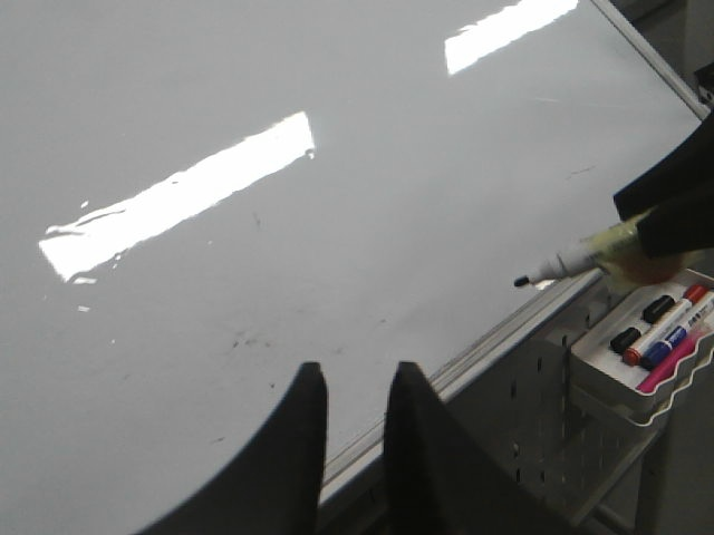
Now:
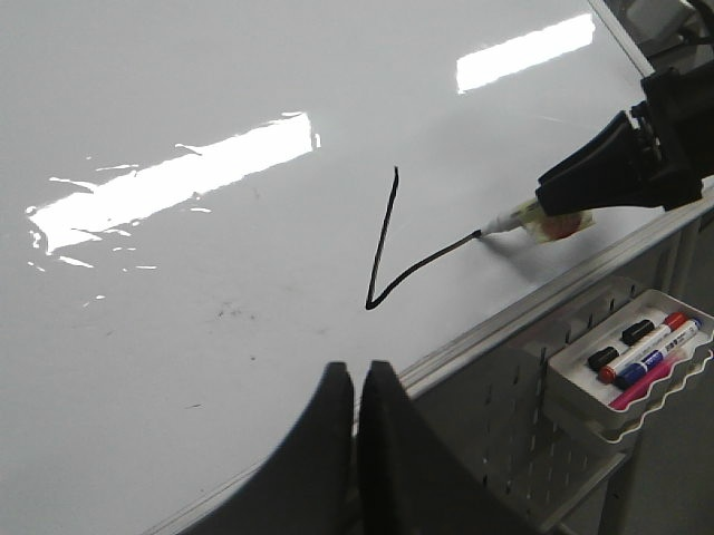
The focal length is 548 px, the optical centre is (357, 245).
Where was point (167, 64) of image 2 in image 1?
[156, 95]
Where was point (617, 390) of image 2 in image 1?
[643, 372]
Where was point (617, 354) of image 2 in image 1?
[639, 335]
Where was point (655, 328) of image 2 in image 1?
[675, 303]
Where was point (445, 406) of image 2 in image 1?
[471, 406]
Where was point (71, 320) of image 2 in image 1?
[87, 368]
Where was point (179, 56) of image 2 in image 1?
[166, 86]
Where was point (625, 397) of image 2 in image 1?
[652, 378]
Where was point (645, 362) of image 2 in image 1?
[669, 340]
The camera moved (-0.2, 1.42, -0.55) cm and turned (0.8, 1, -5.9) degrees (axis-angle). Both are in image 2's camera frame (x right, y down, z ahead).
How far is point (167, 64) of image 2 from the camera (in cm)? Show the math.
Match in image 1: (156, 95)
Lens distortion: small
Corrected for the turn = (156, 95) rotated by (-0.8, -1, 5.9) degrees = (162, 82)
Shift in y = 82 - 64 = 18 px
Pixels from centre = 82 - 245 = -163 px
Depth = (focal length * move down - pixels from centre * move ahead) / shift = (548 * 1.42 - (-163) * (-0.55)) / 18 = (778.16 - 89.65) / 18 = 688.51 / 18 = 38.3 cm
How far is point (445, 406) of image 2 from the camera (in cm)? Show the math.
Match in image 1: (471, 406)
Lens distortion: small
Corrected for the turn = (471, 406) rotated by (-0.8, -1, 5.9) degrees = (444, 424)
Shift in y = 424 - 406 = 18 px
Pixels from centre = 424 - 245 = 179 px
Depth = (focal length * move down - pixels from centre * move ahead) / shift = (548 * 1.42 - 179 * (-0.55)) / 18 = (778.16 - (-98.45)) / 18 = 876.61 / 18 = 48.7 cm
